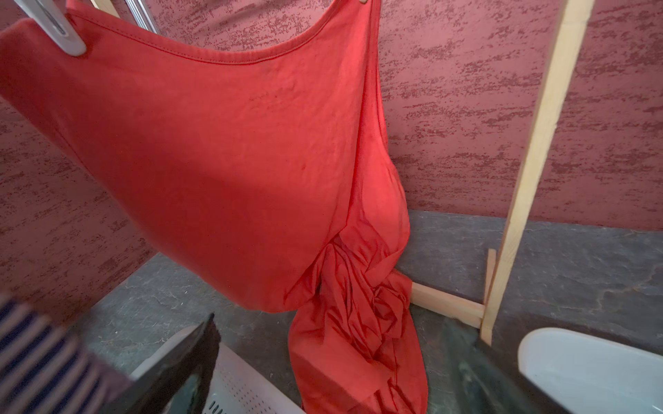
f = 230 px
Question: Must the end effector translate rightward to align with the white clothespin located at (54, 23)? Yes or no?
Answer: no

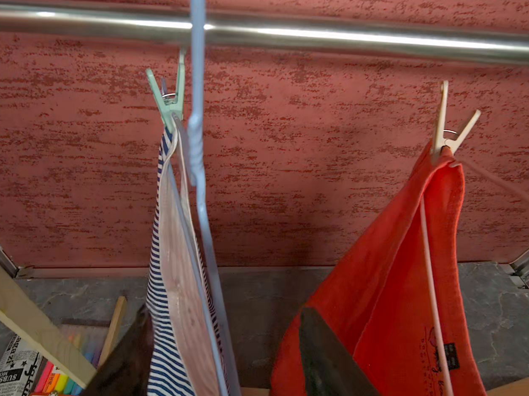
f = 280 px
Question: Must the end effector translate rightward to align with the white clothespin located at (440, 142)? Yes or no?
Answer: yes

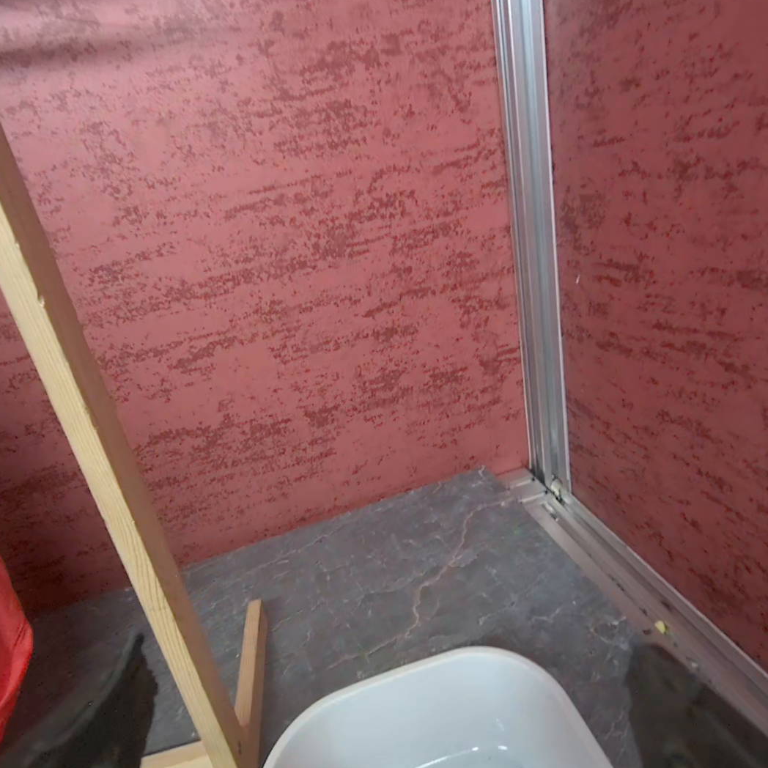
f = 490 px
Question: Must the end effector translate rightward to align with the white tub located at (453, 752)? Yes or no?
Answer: yes

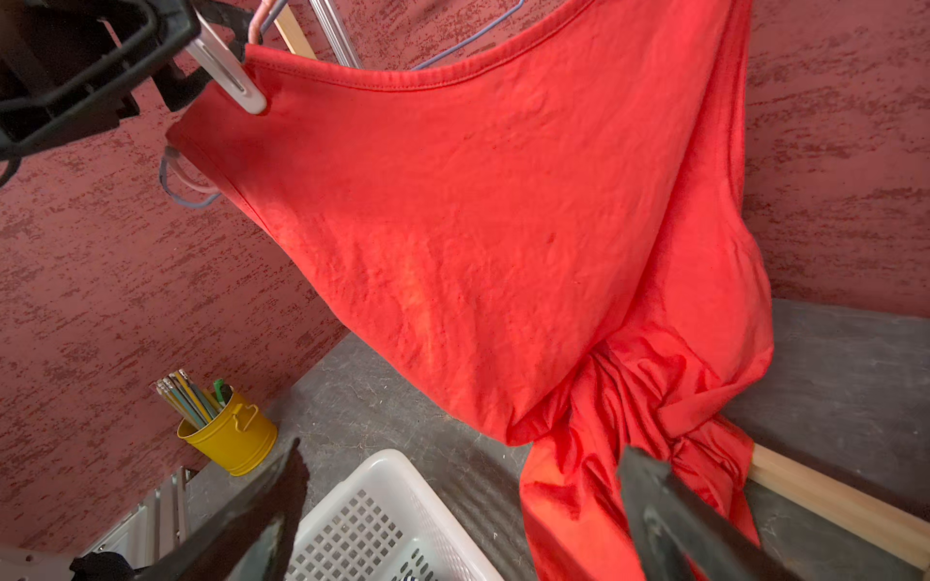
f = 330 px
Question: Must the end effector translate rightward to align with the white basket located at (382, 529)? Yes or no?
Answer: no

